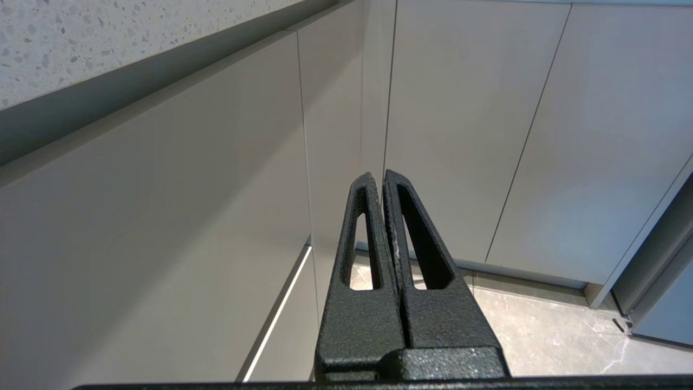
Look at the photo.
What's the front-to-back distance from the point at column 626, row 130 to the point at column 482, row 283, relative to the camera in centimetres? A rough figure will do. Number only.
35
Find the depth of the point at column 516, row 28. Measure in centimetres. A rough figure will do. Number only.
66
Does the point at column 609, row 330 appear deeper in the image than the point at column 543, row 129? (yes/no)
yes
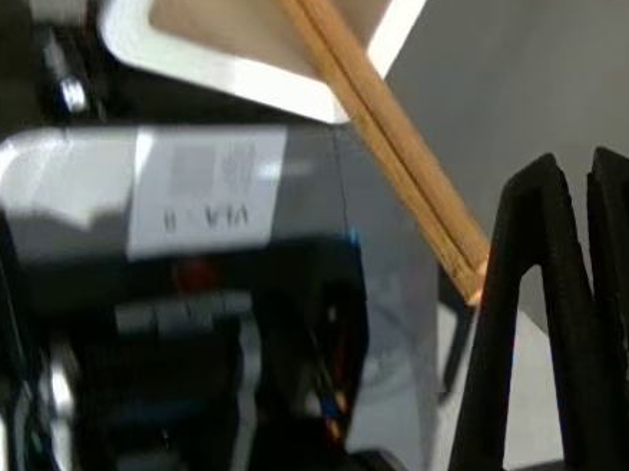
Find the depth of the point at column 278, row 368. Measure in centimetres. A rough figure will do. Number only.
86
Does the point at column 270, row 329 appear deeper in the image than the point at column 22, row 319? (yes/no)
yes
